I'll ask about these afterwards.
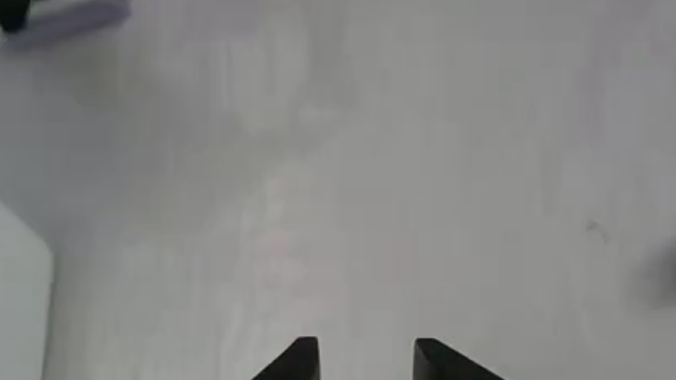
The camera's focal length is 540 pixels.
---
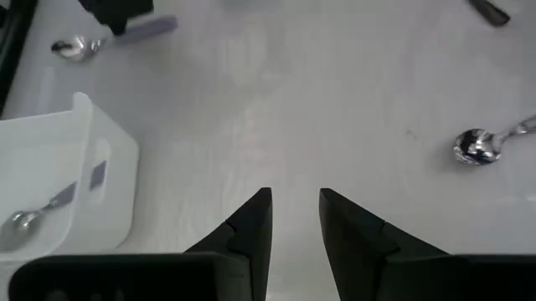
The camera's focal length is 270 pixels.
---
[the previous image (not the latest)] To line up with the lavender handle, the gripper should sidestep left.
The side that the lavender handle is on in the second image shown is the left.
